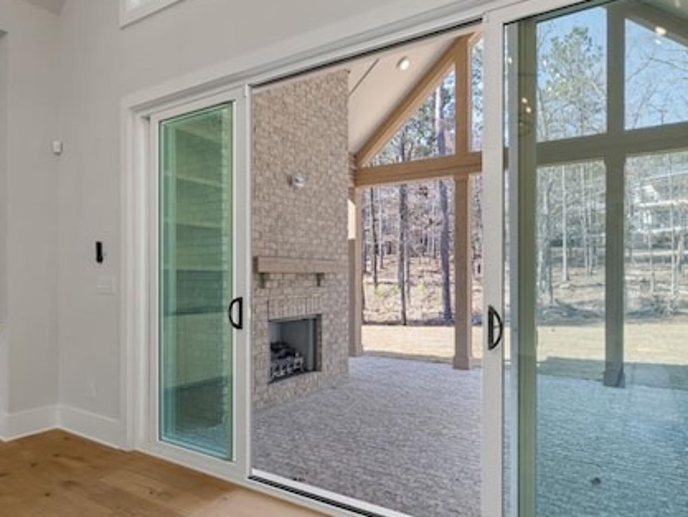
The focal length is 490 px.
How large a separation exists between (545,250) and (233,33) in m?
2.15

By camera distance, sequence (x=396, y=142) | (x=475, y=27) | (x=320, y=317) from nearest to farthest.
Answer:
(x=475, y=27)
(x=320, y=317)
(x=396, y=142)

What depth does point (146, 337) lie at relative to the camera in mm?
3357

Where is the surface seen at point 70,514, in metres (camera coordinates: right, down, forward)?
(-1.35, 1.27, 2.43)

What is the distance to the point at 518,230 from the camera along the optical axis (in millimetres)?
1905

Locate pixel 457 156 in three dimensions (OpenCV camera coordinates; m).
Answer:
(1.58, -1.39, 6.74)

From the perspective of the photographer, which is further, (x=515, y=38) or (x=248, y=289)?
(x=248, y=289)

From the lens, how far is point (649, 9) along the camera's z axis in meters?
1.71

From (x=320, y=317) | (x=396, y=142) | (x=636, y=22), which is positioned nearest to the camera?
(x=636, y=22)

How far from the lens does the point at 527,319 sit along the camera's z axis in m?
1.88

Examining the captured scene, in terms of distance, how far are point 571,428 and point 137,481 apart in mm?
2392

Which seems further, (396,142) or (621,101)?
(396,142)

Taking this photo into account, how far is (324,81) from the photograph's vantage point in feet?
18.9

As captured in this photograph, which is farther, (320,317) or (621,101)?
(320,317)

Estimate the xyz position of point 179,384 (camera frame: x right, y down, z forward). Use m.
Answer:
(-1.07, 0.83, 3.24)

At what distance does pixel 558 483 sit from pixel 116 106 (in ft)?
11.6

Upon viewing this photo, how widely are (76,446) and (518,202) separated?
3.33 m

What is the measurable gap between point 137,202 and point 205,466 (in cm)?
178

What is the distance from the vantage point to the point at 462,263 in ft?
21.5

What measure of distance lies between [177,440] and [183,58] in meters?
2.41

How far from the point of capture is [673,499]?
158 centimetres

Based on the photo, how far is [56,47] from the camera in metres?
4.09

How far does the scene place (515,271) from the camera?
1.90 m
